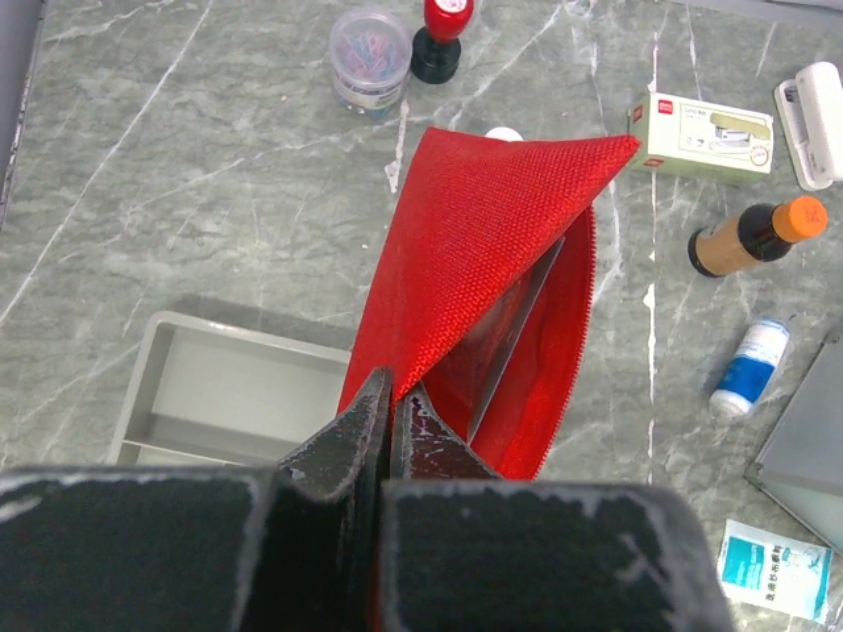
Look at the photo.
* **the small bottle near (765, 231) span across:** 41mm
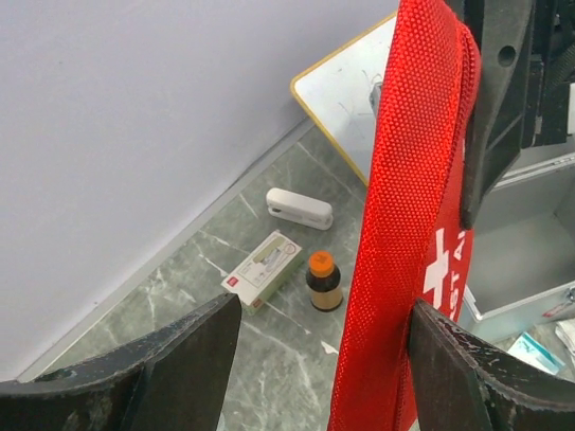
* **the brown bottle span across:** 41mm
